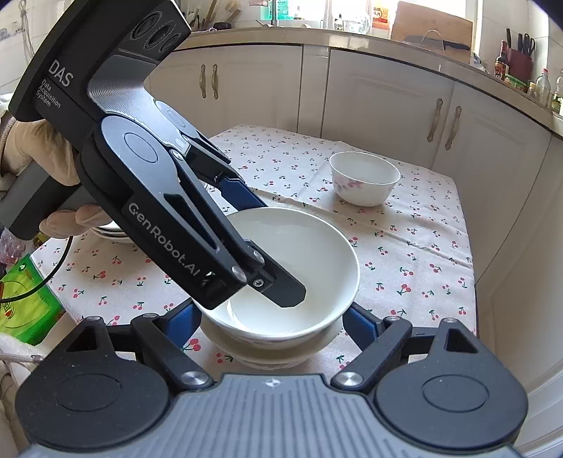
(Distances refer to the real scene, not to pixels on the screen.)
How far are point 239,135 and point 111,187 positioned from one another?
56.1cm

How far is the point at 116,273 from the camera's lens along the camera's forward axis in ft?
0.850

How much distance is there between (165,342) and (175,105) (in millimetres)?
1173

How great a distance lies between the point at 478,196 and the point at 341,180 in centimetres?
64.8

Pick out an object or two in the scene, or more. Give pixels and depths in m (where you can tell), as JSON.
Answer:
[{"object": "green packet", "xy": [36, 314]}, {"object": "table", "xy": [422, 246], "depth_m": 0.300}]

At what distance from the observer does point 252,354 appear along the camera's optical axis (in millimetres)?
125

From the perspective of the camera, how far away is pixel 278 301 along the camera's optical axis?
139 millimetres

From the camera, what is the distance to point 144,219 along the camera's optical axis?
0.077m

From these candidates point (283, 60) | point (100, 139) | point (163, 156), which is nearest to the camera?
point (100, 139)

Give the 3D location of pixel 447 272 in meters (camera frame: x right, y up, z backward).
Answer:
(0.214, -0.037, -0.268)

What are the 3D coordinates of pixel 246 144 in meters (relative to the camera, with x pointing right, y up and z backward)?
(-0.057, 0.209, -0.538)

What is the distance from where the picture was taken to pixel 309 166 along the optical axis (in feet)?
1.528

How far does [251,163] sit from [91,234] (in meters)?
0.300

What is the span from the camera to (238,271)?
0.095 metres

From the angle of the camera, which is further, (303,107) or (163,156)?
(303,107)

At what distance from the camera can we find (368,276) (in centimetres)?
26.7

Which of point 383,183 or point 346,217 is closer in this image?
point 346,217

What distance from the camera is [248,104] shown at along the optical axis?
33.55 inches
